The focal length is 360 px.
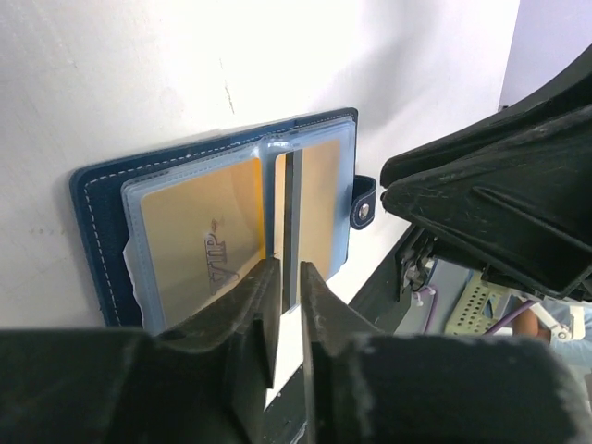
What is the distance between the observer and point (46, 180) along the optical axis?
0.318ft

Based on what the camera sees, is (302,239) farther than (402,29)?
No

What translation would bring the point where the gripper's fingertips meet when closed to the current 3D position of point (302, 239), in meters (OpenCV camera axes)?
(0.006, -0.009, 0.038)

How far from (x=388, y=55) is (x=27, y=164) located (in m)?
0.20

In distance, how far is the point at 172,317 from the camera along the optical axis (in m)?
0.14

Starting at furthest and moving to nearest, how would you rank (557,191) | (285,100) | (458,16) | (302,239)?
(458,16) → (302,239) → (285,100) → (557,191)

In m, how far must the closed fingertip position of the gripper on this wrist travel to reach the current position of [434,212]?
0.07

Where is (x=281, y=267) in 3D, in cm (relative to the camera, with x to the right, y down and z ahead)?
(-0.9, 2.1, 18.1)

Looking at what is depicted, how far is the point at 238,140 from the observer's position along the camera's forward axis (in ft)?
0.48

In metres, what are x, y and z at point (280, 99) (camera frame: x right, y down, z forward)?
(-0.009, -0.056, 0.161)

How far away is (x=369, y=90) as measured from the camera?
0.22 m

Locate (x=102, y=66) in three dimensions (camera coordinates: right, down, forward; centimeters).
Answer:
(-5.5, -4.4, 10.0)

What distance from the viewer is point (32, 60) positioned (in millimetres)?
87

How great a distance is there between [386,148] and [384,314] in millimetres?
189

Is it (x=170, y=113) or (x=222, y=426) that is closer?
(x=222, y=426)

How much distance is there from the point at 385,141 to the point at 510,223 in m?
0.13

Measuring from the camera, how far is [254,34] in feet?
0.46

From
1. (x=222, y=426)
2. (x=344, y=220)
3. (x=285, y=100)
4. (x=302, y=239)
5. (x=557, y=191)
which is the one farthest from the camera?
(x=344, y=220)

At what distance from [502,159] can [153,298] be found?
13.9 cm

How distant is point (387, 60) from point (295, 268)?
143mm

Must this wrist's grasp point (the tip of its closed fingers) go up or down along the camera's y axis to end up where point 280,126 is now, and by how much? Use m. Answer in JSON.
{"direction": "up", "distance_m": 0.061}

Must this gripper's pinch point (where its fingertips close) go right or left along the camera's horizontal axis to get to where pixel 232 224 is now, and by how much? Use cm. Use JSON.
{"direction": "left", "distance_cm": 2.3}

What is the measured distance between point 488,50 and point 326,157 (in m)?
0.34

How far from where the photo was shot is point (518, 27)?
0.51 metres

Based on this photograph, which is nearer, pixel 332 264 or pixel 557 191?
pixel 557 191

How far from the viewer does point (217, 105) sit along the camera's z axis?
0.14 metres

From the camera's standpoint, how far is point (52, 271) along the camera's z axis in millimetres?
105
